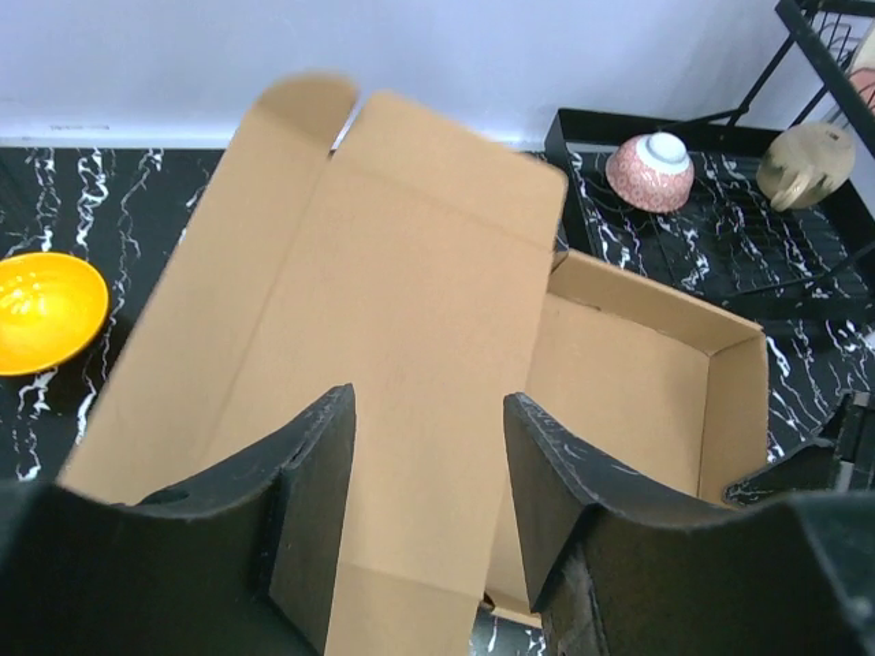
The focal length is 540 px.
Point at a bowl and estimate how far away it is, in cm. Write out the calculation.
Position in the image: (651, 171)
Endpoints: (606, 172), (693, 172)
Size in pixels = 693 - 606 = 87 px
Actual size ≈ 10.7 cm
Distance = focal length · actual size / size in pixels = 540 · 10.7 / 87 = 66.4 cm
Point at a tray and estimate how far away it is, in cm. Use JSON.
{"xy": [760, 263], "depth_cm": 70.5}
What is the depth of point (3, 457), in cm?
45.2
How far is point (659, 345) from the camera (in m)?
0.538
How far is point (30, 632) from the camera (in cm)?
3.6
